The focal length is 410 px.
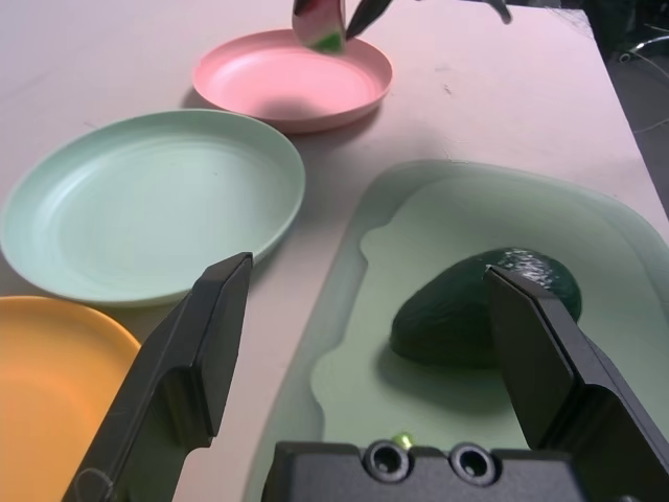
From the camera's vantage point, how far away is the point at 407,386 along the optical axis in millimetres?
219

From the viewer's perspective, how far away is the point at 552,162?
357mm

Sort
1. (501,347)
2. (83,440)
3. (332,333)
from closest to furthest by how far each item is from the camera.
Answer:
1. (501,347)
2. (83,440)
3. (332,333)

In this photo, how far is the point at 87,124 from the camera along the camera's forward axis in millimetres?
374

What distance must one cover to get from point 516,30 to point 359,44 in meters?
0.241

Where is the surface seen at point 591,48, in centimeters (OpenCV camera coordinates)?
(32.0, -25.6, 51.3)

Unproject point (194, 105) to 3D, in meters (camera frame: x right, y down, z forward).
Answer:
(-0.136, -0.146, 0.403)

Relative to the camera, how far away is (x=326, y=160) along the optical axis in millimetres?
354

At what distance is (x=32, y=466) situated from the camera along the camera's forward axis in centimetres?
18.6

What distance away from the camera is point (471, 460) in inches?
2.38

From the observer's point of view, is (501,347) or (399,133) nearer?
(501,347)

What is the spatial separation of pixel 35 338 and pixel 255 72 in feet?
1.120

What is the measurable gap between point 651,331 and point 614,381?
21.3 centimetres

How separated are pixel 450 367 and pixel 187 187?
22.7 centimetres

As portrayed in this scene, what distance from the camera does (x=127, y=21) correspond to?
52.9 centimetres

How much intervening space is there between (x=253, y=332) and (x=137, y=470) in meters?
0.175

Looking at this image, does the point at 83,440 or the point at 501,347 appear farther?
the point at 83,440

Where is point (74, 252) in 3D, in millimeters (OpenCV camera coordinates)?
(-167, -1, 265)

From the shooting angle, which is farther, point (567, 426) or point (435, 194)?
point (435, 194)

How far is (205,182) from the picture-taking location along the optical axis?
0.322 m

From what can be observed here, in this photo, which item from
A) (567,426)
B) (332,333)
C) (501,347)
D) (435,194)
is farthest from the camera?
(435,194)

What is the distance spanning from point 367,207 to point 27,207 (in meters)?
0.231

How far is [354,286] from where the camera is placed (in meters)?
0.264
